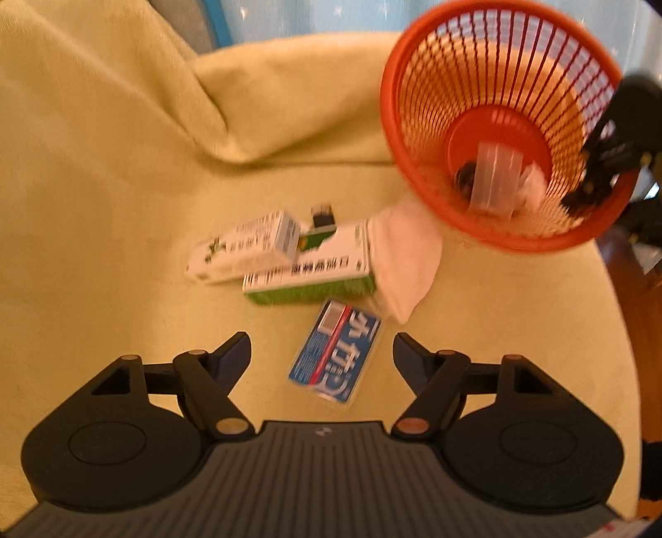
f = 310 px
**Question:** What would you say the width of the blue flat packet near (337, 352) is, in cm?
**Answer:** 4.9

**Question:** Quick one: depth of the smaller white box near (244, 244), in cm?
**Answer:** 25.5

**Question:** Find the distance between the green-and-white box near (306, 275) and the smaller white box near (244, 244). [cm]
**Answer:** 5.9

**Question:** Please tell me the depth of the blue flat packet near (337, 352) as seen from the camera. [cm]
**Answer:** 22.9

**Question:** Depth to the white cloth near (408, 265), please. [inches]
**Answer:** 9.8

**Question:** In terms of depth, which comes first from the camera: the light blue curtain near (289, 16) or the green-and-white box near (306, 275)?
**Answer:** green-and-white box

